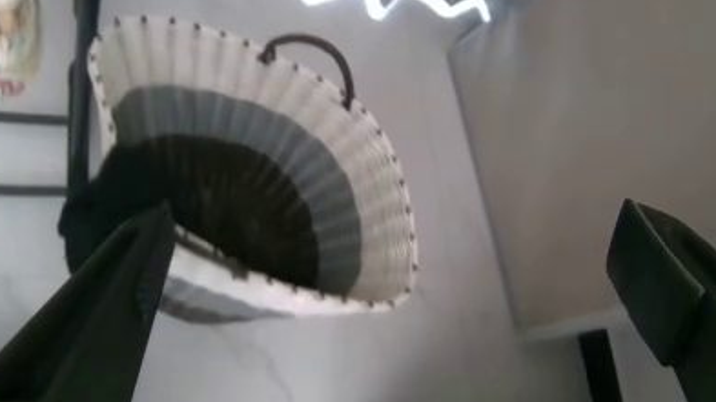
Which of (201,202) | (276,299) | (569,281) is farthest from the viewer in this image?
(569,281)

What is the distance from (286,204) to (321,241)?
104mm

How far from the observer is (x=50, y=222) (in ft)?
3.445

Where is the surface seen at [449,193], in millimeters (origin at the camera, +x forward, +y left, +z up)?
(1499, -227, 17)

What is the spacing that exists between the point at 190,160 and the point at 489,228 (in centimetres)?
79.0

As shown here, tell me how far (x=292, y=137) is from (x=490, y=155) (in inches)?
27.57

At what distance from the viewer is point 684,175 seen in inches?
45.51

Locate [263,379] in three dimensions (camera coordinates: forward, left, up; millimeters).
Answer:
(1139, 185, -349)

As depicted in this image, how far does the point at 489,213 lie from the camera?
1534 mm

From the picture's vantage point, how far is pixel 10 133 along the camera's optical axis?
106.8 centimetres

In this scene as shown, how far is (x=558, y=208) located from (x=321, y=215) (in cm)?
60.6

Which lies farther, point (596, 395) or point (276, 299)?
point (596, 395)

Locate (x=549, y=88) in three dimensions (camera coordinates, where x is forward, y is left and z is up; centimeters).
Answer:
(142.5, -45.1, 26.5)

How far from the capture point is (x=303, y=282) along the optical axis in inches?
43.77

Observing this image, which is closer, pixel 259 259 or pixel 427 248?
pixel 259 259

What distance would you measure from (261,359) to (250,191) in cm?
32.9

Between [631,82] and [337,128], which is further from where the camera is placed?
[631,82]

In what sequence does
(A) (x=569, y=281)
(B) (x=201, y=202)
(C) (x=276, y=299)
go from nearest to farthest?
(C) (x=276, y=299) < (B) (x=201, y=202) < (A) (x=569, y=281)

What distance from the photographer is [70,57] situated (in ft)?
3.824

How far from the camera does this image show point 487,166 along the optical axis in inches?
61.05

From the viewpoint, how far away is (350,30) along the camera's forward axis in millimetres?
1512

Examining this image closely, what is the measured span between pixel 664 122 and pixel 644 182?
0.406 ft

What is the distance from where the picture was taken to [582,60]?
135.8 centimetres
